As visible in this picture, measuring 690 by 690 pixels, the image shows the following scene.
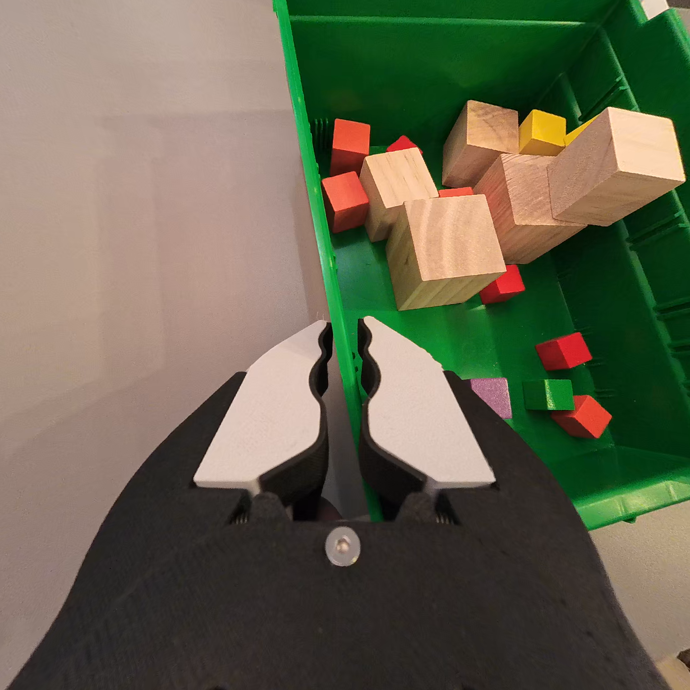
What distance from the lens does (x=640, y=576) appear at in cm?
19.5

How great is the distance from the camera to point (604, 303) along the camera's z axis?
200mm

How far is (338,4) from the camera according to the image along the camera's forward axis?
0.496 ft

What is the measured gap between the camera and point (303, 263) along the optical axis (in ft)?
0.69

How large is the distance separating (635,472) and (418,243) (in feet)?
0.59

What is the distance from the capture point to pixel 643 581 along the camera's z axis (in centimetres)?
19.5

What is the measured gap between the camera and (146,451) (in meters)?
0.17

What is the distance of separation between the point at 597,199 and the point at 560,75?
120 mm

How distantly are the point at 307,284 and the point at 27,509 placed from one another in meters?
0.20

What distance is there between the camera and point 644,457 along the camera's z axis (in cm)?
18.1

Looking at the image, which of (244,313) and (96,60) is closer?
(244,313)

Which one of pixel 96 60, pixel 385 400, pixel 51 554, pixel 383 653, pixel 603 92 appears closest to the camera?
pixel 383 653

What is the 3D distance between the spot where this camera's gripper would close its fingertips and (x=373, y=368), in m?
0.05

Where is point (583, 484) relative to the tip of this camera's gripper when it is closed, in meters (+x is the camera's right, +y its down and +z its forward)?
(0.134, 0.089, 0.020)

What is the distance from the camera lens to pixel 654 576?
0.643ft

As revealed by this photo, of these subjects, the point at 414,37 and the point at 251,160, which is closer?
the point at 414,37

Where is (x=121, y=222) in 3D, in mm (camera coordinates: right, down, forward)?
(-153, -84, 198)

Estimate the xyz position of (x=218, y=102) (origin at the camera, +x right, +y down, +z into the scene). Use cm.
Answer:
(-9.9, -19.0, 22.7)

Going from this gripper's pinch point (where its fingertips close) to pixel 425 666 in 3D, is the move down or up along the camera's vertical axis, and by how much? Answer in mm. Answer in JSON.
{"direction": "down", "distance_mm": 52}

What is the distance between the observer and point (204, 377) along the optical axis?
0.608ft

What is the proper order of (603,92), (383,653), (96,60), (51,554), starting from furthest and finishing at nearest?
1. (96,60)
2. (603,92)
3. (51,554)
4. (383,653)

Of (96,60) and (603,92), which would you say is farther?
(96,60)

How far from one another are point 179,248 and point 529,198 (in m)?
0.23

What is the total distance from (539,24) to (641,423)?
0.26m

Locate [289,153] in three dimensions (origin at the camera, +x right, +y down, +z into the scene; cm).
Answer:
(-4.3, -15.0, 22.6)

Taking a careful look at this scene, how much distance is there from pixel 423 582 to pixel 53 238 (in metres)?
0.27

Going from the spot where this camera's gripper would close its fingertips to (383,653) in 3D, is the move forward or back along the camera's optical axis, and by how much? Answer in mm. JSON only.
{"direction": "back", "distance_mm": 104}
